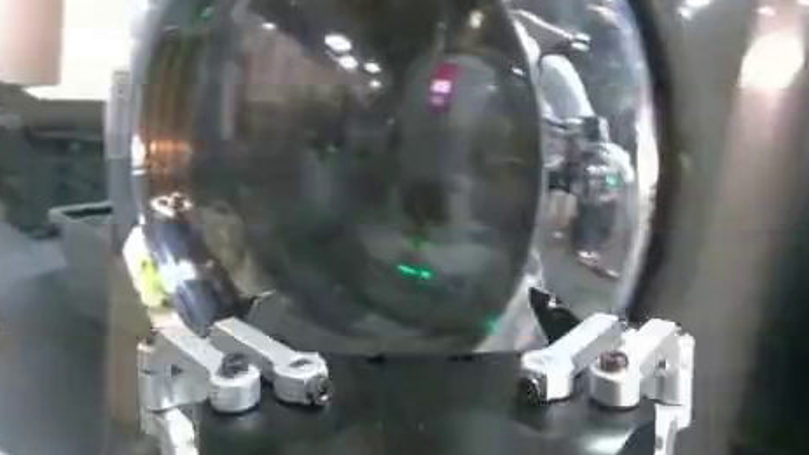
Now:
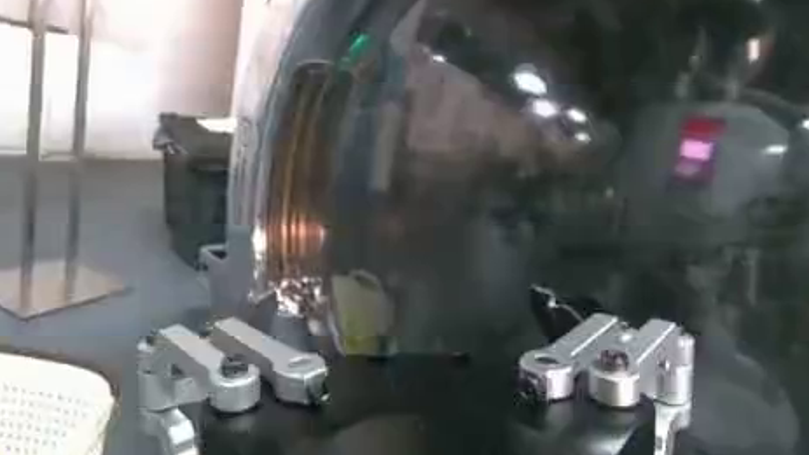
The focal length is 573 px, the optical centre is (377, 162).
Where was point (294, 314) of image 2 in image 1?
[169, 216]
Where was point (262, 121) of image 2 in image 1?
[135, 75]
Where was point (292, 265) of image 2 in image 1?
[163, 183]
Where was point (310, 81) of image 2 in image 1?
[170, 44]
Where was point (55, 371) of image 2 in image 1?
out of view
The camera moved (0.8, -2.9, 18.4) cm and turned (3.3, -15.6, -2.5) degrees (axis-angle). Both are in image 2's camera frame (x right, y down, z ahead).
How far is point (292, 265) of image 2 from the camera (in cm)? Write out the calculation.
Same point in image 1: (163, 183)
Lens distortion: small
Without the rotation = (163, 183) rotated by (-3.3, 15.6, 2.5) degrees = (326, 209)
Disparity in y = 209 - 265 = -56 px
Pixels from centre = 209 - 162 = 47 px
Depth = (focal length * move down - pixels from centre * move ahead) / disparity = (573 * (-2.9) - 47 * 18.4) / (-56) = (-1661.7 - 864.8) / (-56) = -2526.5 / (-56) = 45.1 cm
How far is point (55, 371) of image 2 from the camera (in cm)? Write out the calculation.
Same point in image 1: out of view, so can't triangulate
Depth ≈ 74.2 cm
